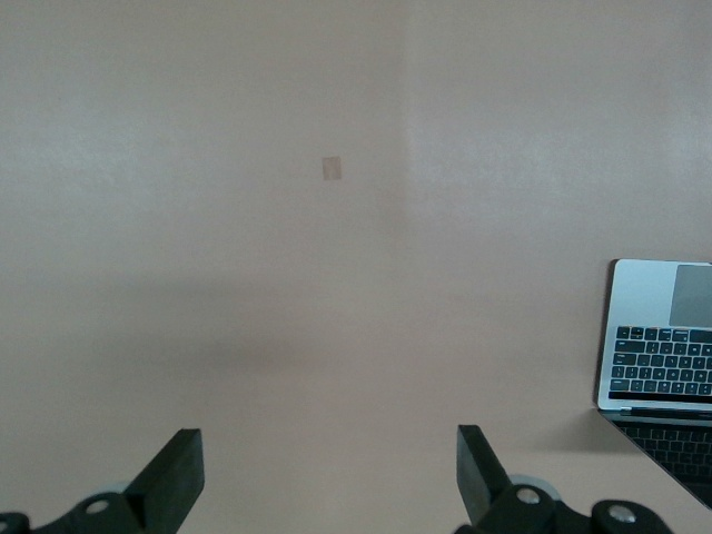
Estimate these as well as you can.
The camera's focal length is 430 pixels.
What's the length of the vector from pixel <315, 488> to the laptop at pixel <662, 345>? approx 52.0 centimetres
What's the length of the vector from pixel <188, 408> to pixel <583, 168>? approx 61.8 centimetres
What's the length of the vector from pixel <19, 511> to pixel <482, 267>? approx 73.6 centimetres
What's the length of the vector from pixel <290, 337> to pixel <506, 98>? approx 41.7 centimetres
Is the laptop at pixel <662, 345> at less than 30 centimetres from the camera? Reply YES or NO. NO
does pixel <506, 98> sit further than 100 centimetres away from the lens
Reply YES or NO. NO
